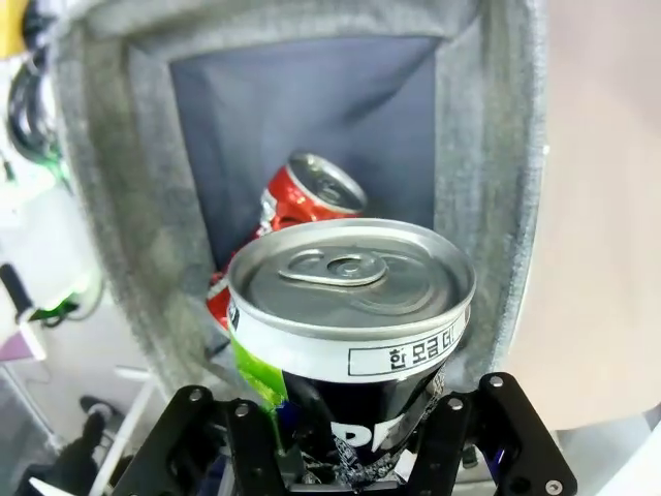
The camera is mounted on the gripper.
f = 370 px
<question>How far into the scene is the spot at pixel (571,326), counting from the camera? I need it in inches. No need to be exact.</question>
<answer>11</answer>
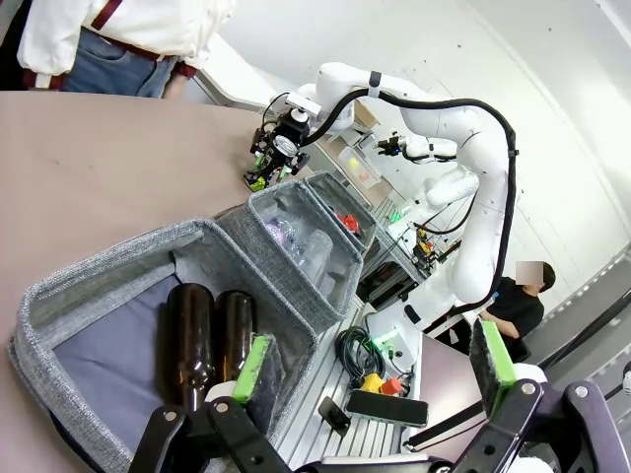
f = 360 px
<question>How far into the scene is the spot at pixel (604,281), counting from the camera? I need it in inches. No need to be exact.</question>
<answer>89</answer>
